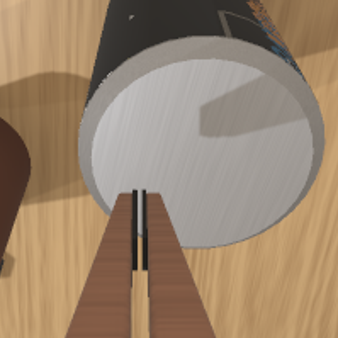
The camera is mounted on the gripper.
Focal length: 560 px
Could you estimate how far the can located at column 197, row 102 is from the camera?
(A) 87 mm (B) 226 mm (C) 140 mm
(C)
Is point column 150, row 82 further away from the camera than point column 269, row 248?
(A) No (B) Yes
(A)
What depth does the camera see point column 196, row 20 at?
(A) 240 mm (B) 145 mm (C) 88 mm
(B)
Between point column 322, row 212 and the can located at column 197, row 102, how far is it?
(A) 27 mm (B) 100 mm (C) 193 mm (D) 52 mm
(C)
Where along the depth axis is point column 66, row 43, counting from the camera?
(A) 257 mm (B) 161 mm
(A)
